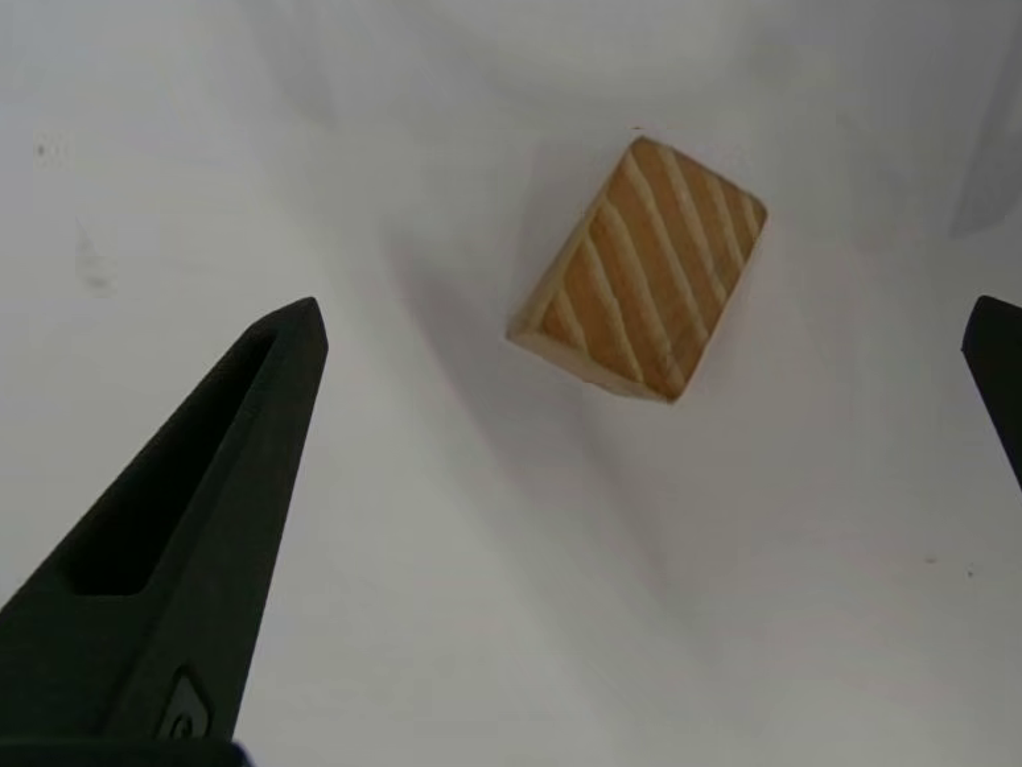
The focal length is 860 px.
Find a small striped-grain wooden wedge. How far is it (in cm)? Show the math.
Position in the image: (619, 313)
Endpoints: (572, 233), (720, 315)
Apparent size = sqrt((720 - 572)^2 + (315 - 233)^2) = 169 px
Actual size ≈ 2.7 cm
Depth = focal length * actual size / apparent size = 860 * 2.7 / 169 = 13.7 cm
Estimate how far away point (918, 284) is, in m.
0.144
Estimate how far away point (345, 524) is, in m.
0.214
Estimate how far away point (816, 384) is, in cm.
16.2
